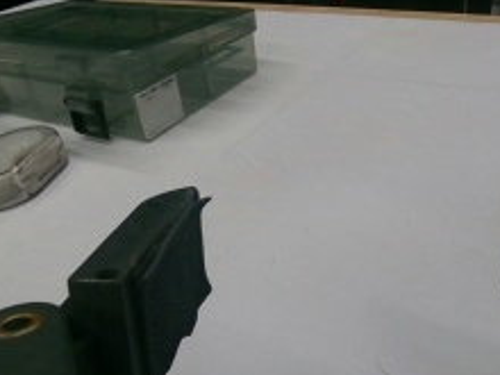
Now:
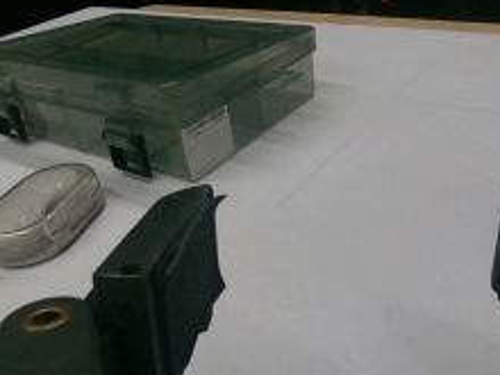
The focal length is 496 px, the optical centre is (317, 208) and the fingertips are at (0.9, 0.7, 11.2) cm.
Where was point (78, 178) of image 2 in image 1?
[42, 137]
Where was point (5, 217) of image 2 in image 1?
out of view
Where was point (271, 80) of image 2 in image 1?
[215, 54]
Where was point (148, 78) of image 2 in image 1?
[105, 48]
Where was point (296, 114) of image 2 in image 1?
[240, 86]
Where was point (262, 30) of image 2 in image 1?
[207, 12]
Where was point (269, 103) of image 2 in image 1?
[214, 75]
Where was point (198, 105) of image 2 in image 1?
[149, 73]
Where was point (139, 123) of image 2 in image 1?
[97, 89]
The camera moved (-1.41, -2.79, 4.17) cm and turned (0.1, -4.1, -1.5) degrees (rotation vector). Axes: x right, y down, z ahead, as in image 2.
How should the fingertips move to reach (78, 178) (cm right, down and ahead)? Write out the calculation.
Match in image 1: (42, 137)
Lens distortion: small
With the camera's turn undone = (42, 137) rotated by (-0.1, 4.1, 1.5) degrees = (89, 134)
Parallax in y = 134 - 178 = -44 px
Pixels from centre = 134 - 208 = -74 px
Depth = (focal length * move down - pixels from centre * move ahead) / parallax = (496 * (-2.79) - (-74) * 4.17) / (-44) = (-1383.84 - (-308.58)) / (-44) = -1075.26 / (-44) = 24.4 cm
Right of the camera = (x - centre x) * depth / focal length = (78 - 317) * 24.4 / 496 = -11.8 cm
Down from the camera = (y - centre y) * depth / focal length = (178 - 208) * 24.4 / 496 = -1.5 cm
From the fingertips = (right, down, depth) - fingertips = (-11.8, -1.5, 24.4) - (0.9, 0.7, 11.2) = (-12.7, -2.2, 13.2) cm
Would the fingertips close on that exact spot? no
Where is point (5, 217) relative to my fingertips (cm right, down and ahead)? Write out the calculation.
Match in image 1: out of view, so can't triangulate
Depth by eye: about 22.0 cm
Right of the camera: about -14.0 cm
Down from the camera: about 0.4 cm
From the fingertips = (right, down, depth) - fingertips = (-14.0, 0.4, 22.0) - (0.9, 0.7, 11.2) = (-14.9, -0.3, 10.8) cm
Would the fingertips close on that exact spot? no
